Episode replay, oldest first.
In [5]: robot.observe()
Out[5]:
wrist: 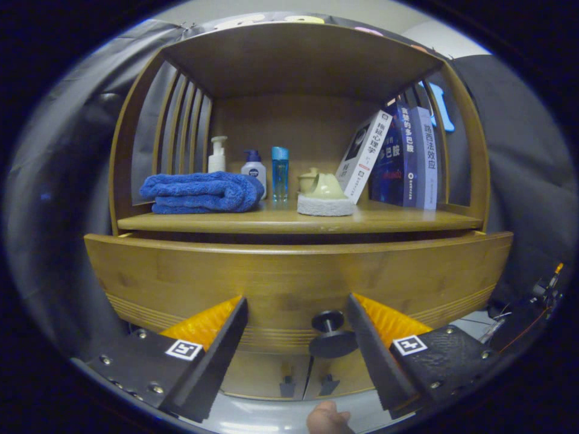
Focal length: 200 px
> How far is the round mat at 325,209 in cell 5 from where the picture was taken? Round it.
~0.23m
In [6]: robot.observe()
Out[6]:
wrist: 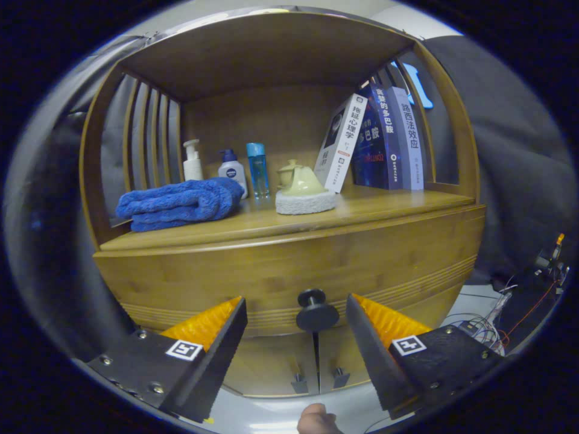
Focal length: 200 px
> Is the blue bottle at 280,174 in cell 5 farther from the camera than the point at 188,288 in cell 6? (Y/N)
Y
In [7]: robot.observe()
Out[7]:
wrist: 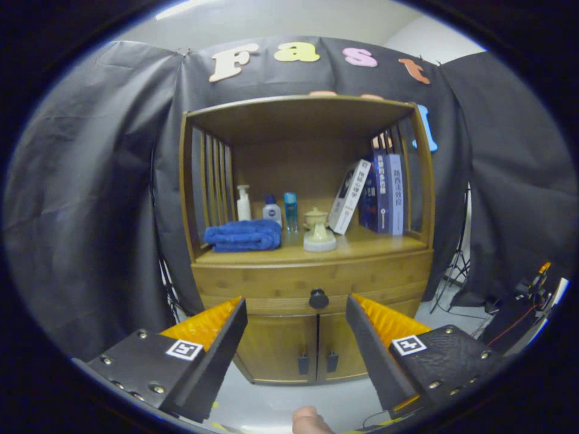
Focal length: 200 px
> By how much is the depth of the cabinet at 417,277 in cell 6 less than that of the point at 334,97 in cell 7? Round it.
0.15m
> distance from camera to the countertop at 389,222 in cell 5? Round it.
~0.20m
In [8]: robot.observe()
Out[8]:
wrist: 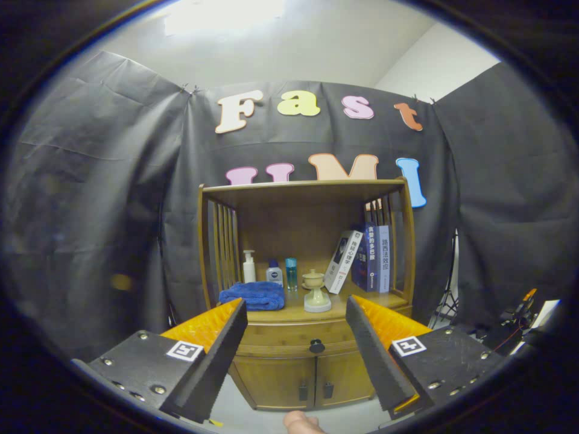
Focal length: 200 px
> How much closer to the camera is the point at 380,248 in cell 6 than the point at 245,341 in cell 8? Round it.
0.22m
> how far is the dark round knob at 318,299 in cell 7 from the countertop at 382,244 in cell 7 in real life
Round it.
~0.21m
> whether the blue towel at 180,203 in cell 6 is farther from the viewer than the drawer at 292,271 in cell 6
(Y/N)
Y
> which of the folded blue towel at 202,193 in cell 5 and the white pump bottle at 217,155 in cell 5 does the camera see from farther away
the white pump bottle
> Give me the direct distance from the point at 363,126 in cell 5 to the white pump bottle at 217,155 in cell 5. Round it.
~0.39m
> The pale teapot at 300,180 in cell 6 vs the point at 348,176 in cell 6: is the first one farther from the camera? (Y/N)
N
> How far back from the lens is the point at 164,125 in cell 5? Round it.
~0.28m
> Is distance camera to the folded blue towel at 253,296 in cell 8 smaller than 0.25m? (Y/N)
N
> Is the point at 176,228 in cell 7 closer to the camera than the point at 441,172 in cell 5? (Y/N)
N
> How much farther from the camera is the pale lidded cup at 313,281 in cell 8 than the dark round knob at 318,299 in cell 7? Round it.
0.32m
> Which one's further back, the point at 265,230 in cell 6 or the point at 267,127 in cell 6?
the point at 267,127 in cell 6
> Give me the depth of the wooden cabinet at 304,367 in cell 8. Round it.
~0.39m
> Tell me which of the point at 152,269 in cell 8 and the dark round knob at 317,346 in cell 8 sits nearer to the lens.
the dark round knob at 317,346 in cell 8
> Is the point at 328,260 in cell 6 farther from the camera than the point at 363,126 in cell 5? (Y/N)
N
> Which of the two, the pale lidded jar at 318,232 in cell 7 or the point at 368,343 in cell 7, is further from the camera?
the pale lidded jar at 318,232 in cell 7
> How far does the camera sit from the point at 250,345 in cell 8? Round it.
~0.40m
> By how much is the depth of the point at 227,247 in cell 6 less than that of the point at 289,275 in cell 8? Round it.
0.54m
